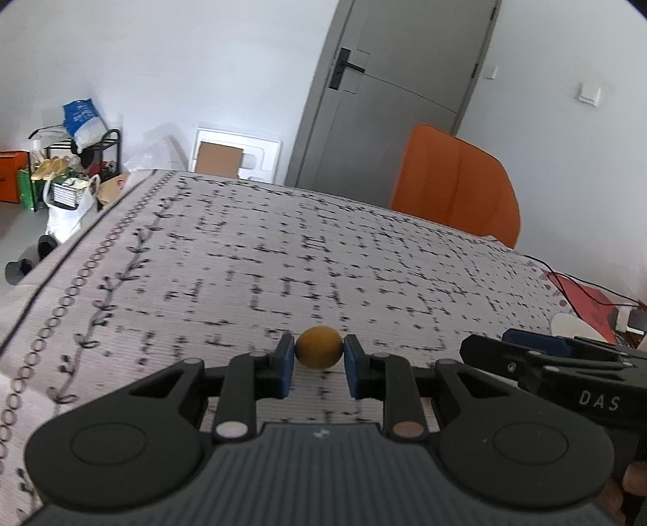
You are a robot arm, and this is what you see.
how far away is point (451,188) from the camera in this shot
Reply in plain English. Close to 73.8 cm.
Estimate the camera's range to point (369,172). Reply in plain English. About 163.8 cm from the camera.
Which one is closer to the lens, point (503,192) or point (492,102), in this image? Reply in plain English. Point (503,192), I think.
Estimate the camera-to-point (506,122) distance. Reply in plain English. Point (506,122) sits about 113.3 cm away.
